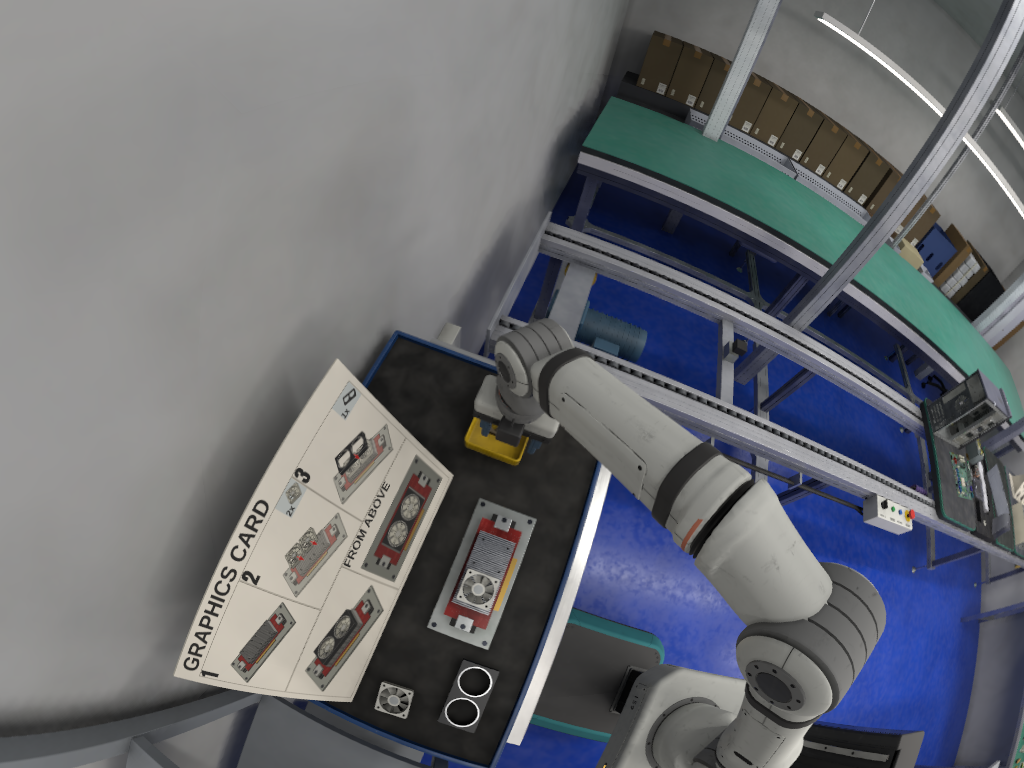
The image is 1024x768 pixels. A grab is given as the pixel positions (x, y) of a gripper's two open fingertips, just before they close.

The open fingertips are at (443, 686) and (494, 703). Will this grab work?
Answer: Yes

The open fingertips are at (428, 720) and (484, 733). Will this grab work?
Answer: No

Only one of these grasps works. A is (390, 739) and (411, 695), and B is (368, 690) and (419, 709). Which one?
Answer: B

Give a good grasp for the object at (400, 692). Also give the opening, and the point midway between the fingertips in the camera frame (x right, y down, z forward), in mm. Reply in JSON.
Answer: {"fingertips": [[370, 692], [418, 707]], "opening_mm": 75, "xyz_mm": [-179, 479, 456]}

